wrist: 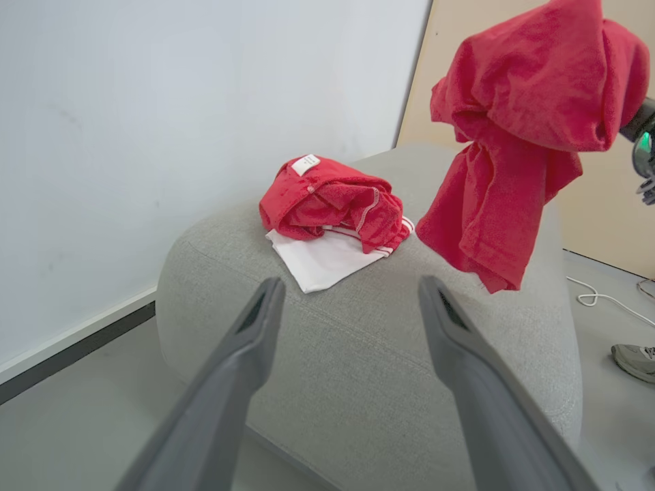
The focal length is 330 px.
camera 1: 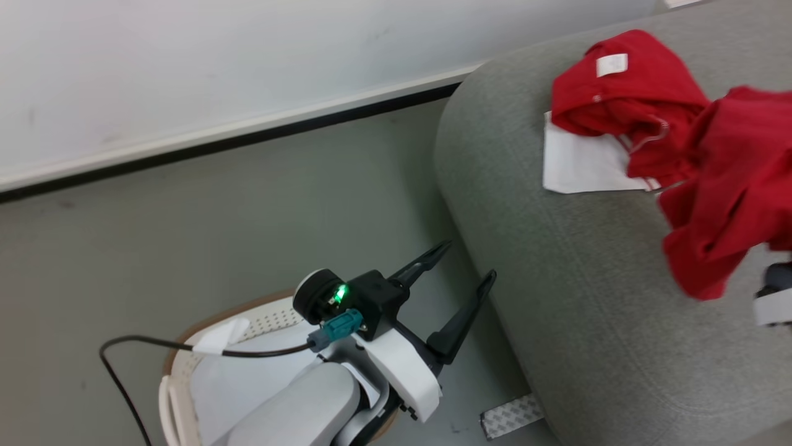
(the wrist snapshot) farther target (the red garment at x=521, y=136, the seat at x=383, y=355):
the seat
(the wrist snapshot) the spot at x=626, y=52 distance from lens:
7 inches
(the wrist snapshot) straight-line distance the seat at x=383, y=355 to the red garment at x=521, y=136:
9 inches
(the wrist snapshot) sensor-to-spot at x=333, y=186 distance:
16 inches
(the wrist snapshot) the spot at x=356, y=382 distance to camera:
13 inches
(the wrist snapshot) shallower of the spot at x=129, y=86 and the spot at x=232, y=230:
the spot at x=232, y=230
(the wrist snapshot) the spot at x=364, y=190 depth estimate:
16 inches
